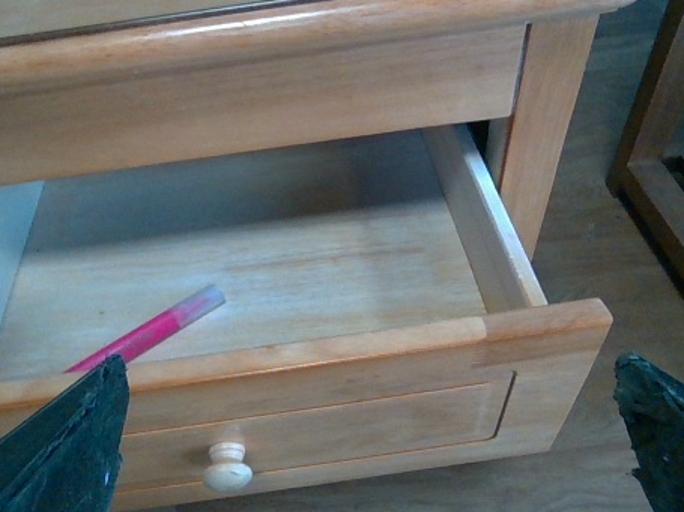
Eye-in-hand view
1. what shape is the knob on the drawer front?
It's rounded, like a small mushroom-shaped knob.
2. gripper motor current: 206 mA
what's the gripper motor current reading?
The gripper motor current reads 206 mA.
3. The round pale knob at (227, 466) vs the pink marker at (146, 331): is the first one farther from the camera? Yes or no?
no
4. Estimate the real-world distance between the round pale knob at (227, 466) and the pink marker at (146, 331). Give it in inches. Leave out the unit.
5
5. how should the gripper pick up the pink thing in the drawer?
Come in from above and pinch it lightly across its narrow width, keeping clear of the drawer's front panel.
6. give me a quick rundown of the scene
A light wooden drawer is pulled open, with a pink marker-like stick with a pale end lying inside near the front. The dark green gripper fingers show at the lower left and right edges. There's a wood-look floor and part of a darker wooden frame on the right.
